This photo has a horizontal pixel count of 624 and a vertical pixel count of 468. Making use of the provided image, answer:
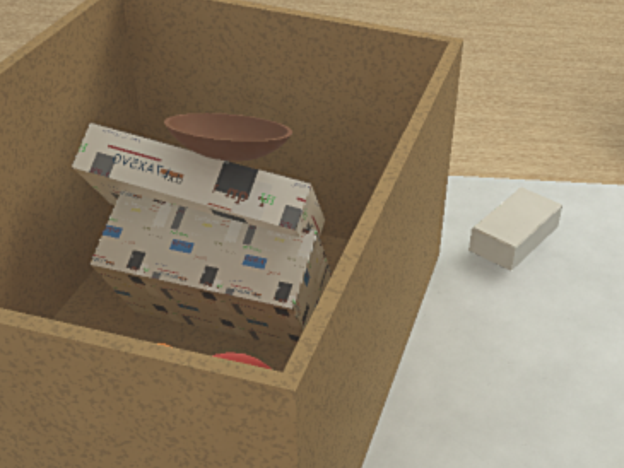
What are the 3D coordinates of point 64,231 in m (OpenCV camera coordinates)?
(-0.202, -0.001, 0.764)

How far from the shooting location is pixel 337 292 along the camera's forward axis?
18.28 inches

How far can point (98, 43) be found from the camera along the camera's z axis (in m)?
0.763

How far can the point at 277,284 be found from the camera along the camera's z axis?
0.659 m

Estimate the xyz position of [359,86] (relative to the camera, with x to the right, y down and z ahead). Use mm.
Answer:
(42, -124, 757)

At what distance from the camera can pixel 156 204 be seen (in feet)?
2.315

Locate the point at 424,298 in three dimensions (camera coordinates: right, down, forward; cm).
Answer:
(10.3, 5.8, 79.3)

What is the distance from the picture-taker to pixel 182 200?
68.5 cm

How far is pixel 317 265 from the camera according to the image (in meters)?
0.692

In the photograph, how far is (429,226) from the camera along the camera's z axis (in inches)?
29.06

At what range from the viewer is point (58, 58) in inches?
28.11

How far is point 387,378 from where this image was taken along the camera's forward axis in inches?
26.61
